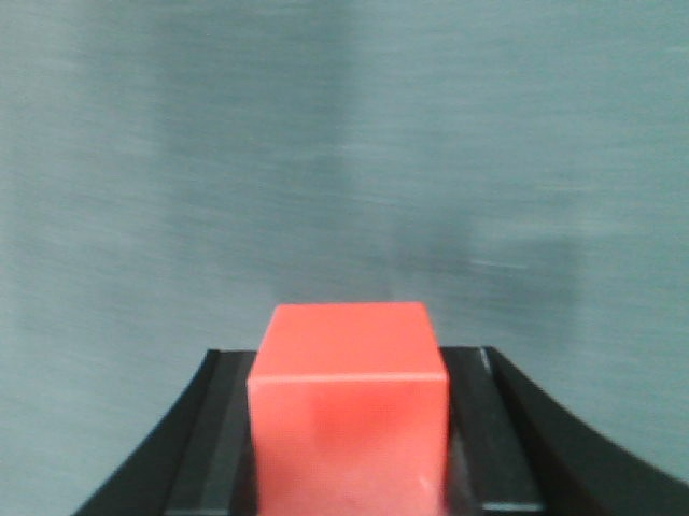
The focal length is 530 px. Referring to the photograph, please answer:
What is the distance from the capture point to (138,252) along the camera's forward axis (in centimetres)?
16.0

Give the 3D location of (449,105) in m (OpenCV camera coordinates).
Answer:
(0.029, -0.037, 0.148)

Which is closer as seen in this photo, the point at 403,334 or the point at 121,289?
the point at 403,334

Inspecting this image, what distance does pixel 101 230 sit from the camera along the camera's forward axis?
16.0 centimetres

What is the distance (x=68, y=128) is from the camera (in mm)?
157

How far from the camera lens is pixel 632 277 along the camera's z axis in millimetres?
150

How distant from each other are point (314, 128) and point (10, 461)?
0.144 metres

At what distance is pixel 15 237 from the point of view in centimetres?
16.2

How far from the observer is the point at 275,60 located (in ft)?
0.493

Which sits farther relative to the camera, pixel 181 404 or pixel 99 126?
pixel 99 126

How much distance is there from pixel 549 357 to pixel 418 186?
0.062m

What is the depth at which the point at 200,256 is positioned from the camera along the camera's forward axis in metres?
0.159

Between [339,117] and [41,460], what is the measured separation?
0.143 m

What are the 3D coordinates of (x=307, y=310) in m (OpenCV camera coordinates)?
(-0.008, 0.015, 0.115)

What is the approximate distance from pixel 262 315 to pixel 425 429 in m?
0.081

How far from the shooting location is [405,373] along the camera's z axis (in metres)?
0.089

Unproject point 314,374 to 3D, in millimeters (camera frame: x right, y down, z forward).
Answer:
(-5, 22, 88)

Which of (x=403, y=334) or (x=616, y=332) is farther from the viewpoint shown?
(x=616, y=332)

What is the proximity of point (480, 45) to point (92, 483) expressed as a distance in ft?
0.580

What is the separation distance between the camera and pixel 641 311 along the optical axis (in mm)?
150

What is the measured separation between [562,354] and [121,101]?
5.77 inches
